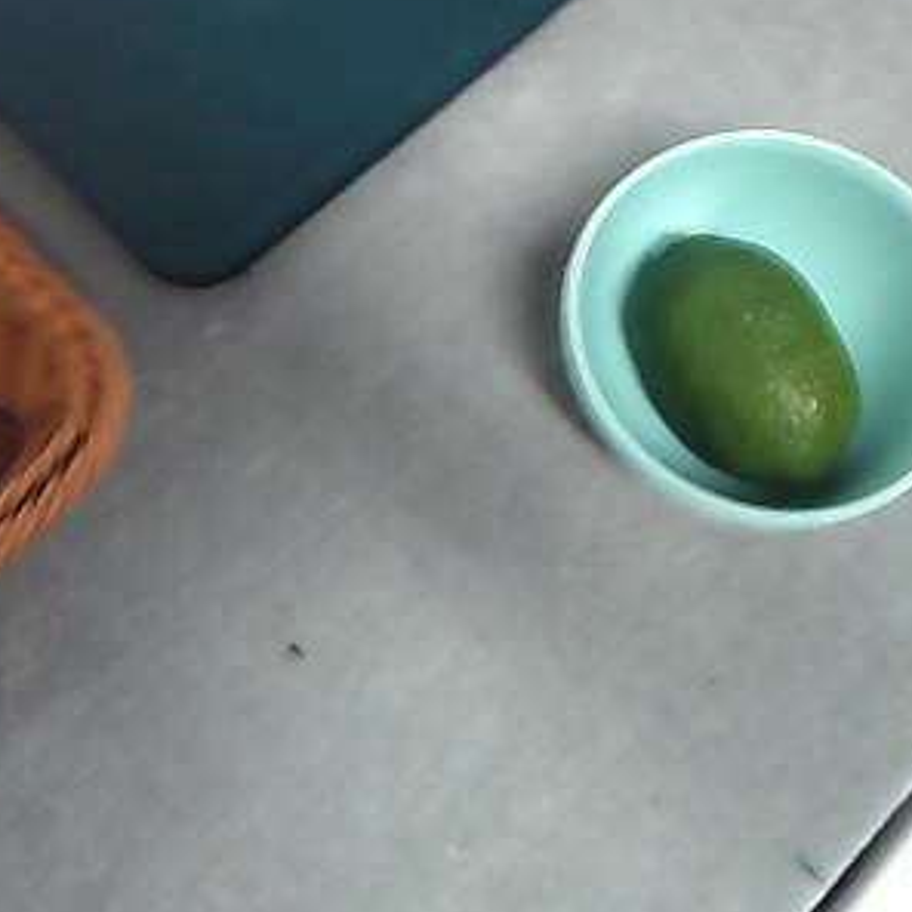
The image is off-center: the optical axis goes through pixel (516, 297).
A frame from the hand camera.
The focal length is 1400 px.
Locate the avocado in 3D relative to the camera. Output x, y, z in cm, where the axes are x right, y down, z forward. (6.3, 1.5, 40.3)
